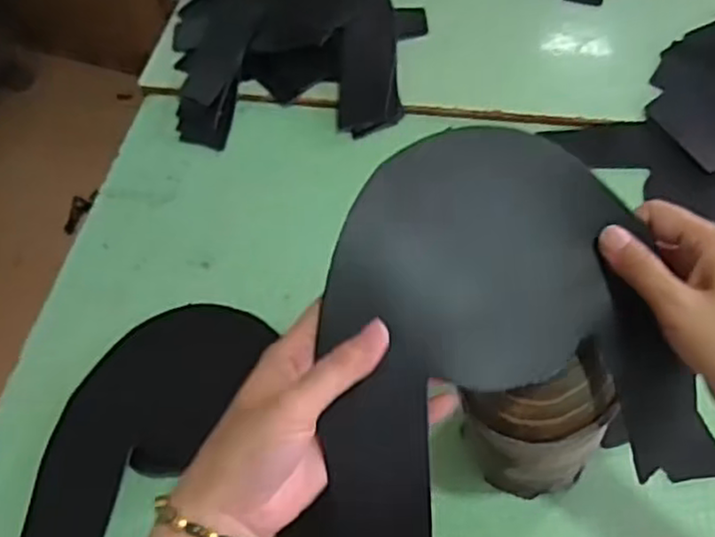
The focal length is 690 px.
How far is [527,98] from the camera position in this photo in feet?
2.419

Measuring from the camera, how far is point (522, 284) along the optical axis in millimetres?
372

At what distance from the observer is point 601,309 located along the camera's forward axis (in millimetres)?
370

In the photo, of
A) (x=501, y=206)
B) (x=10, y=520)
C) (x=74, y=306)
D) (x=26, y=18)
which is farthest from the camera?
(x=26, y=18)

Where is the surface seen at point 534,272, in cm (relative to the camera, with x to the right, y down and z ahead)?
(9.8, 0.2, 37.1)

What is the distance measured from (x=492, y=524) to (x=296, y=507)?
210 millimetres

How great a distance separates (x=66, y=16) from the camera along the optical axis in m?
1.795

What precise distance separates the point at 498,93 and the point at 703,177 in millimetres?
230

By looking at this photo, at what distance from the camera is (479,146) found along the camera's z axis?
0.383 meters

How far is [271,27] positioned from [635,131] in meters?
0.400

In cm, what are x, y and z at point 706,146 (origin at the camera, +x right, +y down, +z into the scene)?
(34.4, -12.1, 65.7)

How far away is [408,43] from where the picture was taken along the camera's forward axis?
2.617ft

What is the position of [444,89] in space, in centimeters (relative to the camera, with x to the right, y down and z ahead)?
(9.7, -18.6, 75.9)

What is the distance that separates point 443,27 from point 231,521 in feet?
2.098

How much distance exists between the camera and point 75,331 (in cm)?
64.7

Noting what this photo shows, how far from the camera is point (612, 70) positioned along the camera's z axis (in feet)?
2.411

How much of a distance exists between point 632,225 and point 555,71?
43.1 cm

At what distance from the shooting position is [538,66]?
757 mm

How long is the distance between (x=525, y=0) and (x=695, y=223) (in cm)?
55.5

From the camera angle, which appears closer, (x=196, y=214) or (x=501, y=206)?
(x=501, y=206)

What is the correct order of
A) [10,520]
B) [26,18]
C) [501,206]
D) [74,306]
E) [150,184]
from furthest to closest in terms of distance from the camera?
[26,18]
[150,184]
[74,306]
[10,520]
[501,206]
